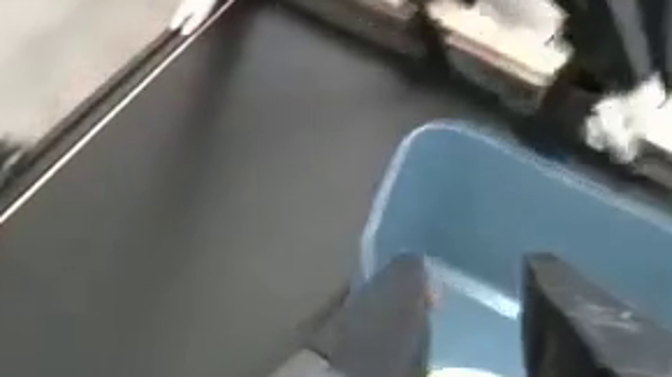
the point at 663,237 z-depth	51.6 cm
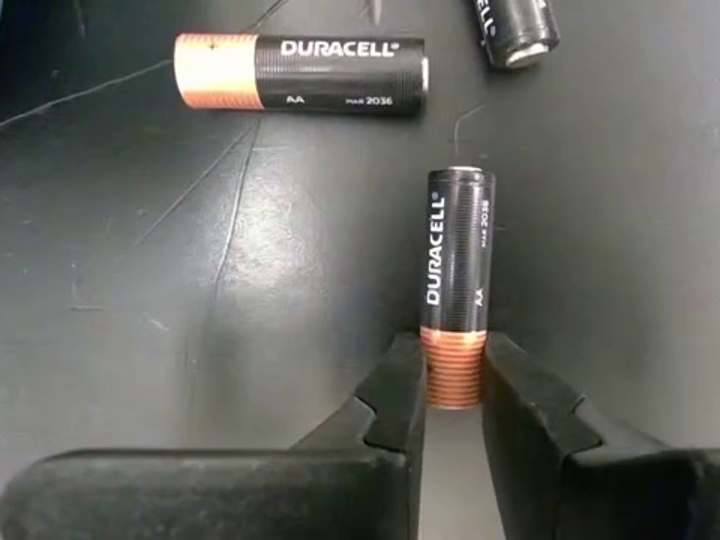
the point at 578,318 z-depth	11.0 cm
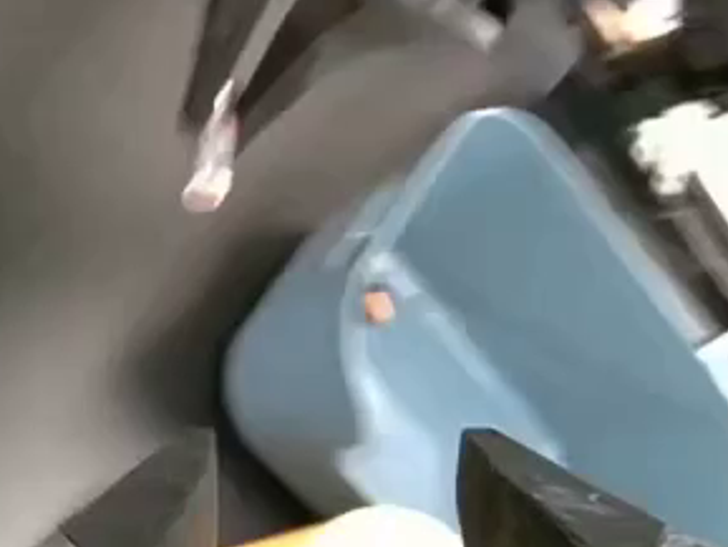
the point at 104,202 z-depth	38.3 cm
